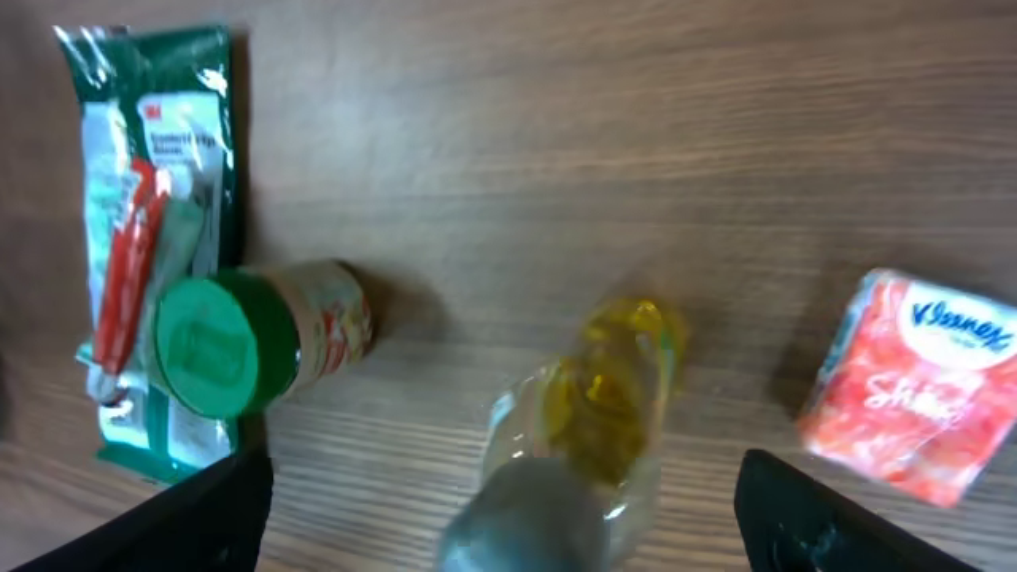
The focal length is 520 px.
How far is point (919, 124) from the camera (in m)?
0.190
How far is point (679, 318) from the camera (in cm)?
23.1
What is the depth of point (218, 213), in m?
0.305
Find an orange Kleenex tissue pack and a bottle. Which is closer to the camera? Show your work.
Orange Kleenex tissue pack: pixel (909, 413), depth ~ 18.1 cm
Bottle: pixel (259, 328), depth ~ 21.8 cm
Compare the depths: 18.1 < 21.8
Closer to the camera: orange Kleenex tissue pack
